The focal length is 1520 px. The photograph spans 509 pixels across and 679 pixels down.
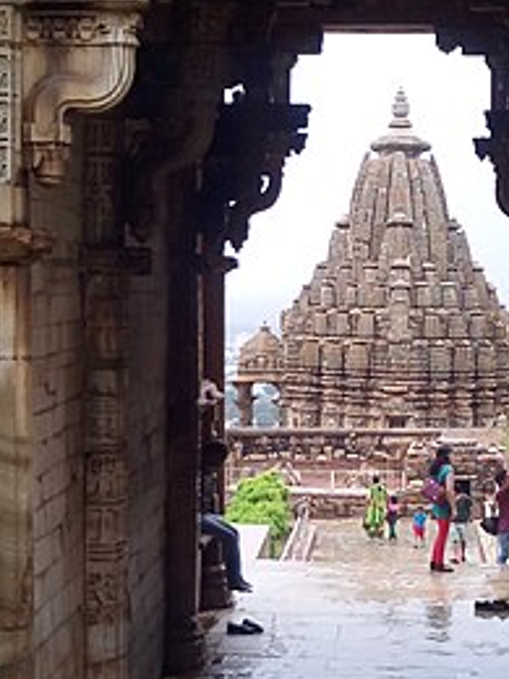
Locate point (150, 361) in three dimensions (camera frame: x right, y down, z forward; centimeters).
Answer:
(-75, 16, 1101)

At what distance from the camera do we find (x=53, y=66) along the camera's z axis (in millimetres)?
6454

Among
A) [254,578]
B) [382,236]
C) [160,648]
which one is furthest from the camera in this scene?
[382,236]

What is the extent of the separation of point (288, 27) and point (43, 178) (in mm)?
5643

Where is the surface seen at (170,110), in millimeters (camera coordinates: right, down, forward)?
(-501, -1380, 9268)

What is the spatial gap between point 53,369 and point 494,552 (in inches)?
507

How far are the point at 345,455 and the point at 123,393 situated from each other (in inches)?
885

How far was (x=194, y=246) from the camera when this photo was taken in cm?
1223

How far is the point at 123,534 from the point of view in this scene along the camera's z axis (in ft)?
28.1

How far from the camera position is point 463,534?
2084 centimetres

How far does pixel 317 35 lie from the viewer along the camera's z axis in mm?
12073

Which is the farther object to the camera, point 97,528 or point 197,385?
point 197,385

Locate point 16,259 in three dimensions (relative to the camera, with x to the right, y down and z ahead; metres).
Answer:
(-0.99, -0.33, 6.46)

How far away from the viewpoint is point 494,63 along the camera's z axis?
37.5 feet

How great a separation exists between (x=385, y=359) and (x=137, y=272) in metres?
24.7

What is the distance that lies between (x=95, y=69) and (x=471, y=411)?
2745cm

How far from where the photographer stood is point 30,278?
6847 millimetres

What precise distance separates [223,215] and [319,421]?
71.5 feet

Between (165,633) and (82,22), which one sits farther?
(165,633)

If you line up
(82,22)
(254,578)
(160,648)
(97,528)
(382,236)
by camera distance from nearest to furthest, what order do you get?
(82,22)
(97,528)
(160,648)
(254,578)
(382,236)

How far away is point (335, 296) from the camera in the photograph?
34.4m

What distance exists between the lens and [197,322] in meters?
12.1

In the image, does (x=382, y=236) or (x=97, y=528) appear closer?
(x=97, y=528)
